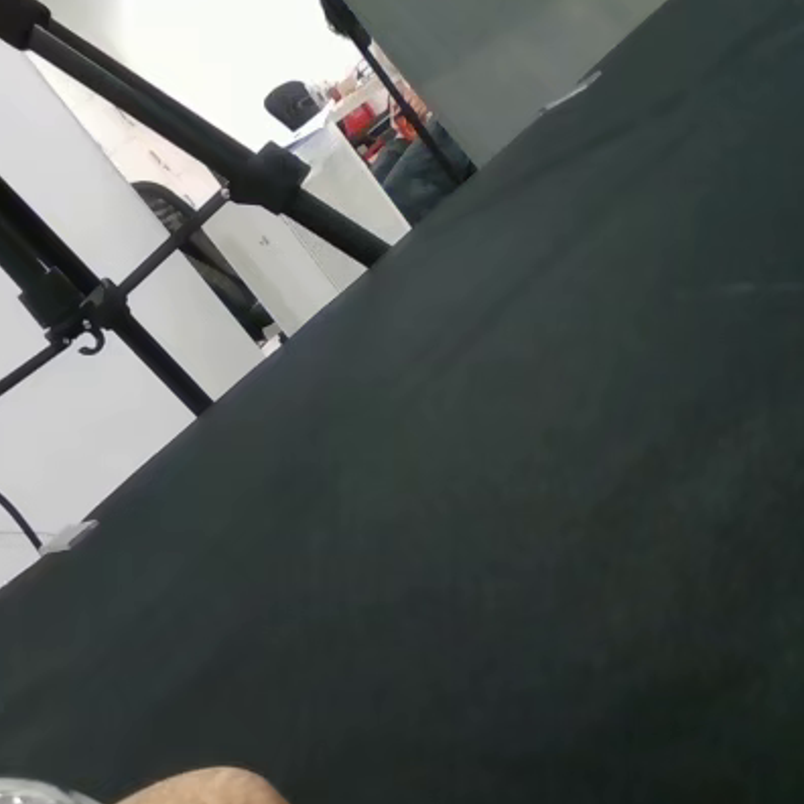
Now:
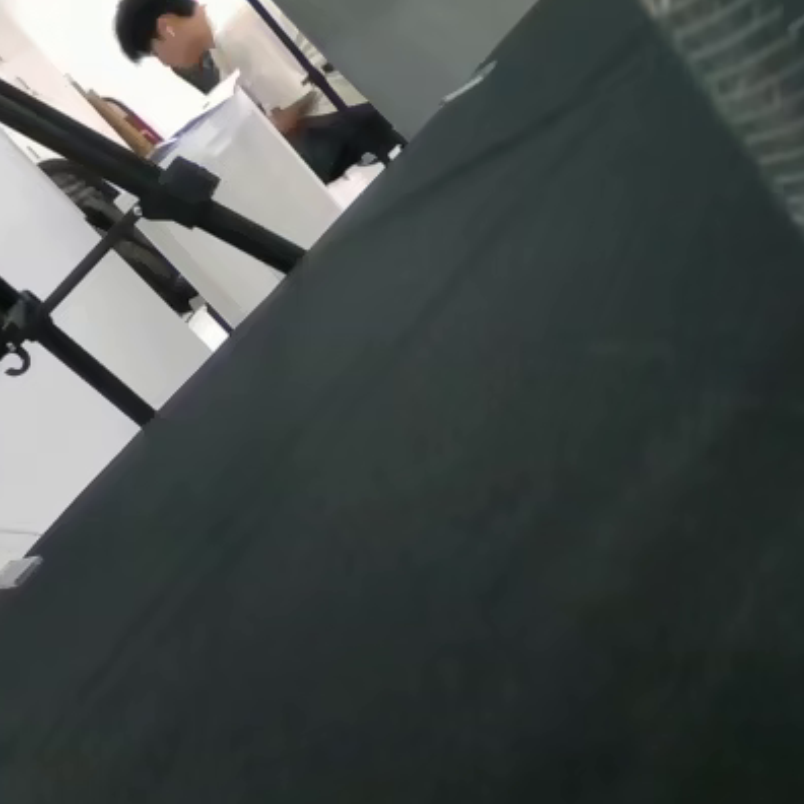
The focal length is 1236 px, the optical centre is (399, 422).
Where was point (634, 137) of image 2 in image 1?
[756, 113]
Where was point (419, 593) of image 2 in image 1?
[502, 530]
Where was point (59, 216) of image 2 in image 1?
[145, 227]
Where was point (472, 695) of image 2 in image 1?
[561, 621]
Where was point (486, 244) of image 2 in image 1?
[587, 220]
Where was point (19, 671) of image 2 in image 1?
[64, 621]
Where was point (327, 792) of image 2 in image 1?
[390, 720]
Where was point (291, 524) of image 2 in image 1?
[362, 477]
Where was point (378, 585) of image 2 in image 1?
[456, 525]
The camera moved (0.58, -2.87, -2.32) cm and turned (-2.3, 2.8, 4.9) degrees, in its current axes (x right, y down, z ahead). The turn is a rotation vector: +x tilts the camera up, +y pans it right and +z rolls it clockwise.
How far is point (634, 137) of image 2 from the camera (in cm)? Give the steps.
Same point in image 1: (756, 113)
Lens distortion: small
Without the rotation = (756, 113) rotated by (2.3, -2.8, -4.9) degrees = (666, 37)
Shift in y = 37 - 137 = -100 px
Pixels from centre = 37 - 422 = -385 px
Depth = (focal length · move down - pixels from centre · move ahead) / shift = (1236 · (-2.87) - (-385) · (-2.32)) / (-100) = (-3547.32 - 893.2) / (-100) = -4440.52 / (-100) = 44.4 cm
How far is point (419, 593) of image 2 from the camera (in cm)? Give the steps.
Same point in image 1: (502, 530)
Lens distortion: small
Without the rotation = (502, 530) rotated by (2.3, -2.8, -4.9) degrees = (448, 473)
Shift in y = 473 - 593 = -120 px
Pixels from centre = 473 - 422 = 51 px
Depth = (focal length · move down - pixels from centre · move ahead) / shift = (1236 · (-2.87) - 51 · (-2.32)) / (-120) = (-3547.32 - (-118.32)) / (-120) = -3429 / (-120) = 28.6 cm
